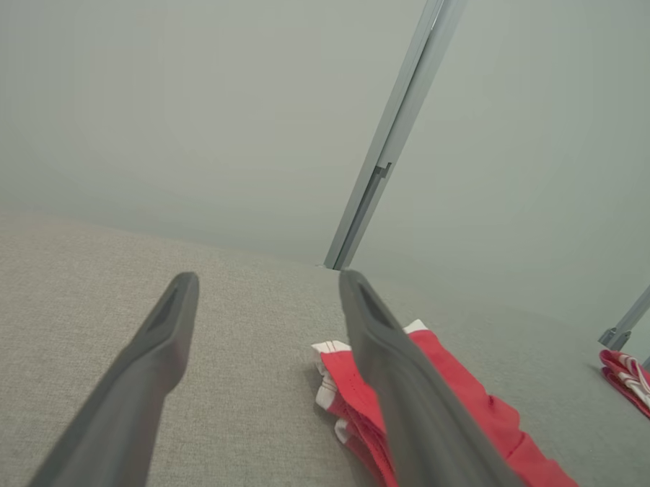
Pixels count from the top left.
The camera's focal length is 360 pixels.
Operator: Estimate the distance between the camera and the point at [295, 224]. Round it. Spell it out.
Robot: seventy-eight centimetres
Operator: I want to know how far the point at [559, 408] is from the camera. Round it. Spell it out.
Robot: thirty-eight centimetres
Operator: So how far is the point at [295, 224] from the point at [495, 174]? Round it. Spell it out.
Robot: forty-seven centimetres
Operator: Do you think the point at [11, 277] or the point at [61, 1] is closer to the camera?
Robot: the point at [11, 277]
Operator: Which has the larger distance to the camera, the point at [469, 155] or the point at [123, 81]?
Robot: the point at [469, 155]
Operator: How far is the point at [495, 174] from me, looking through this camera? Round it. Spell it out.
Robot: eighty-six centimetres
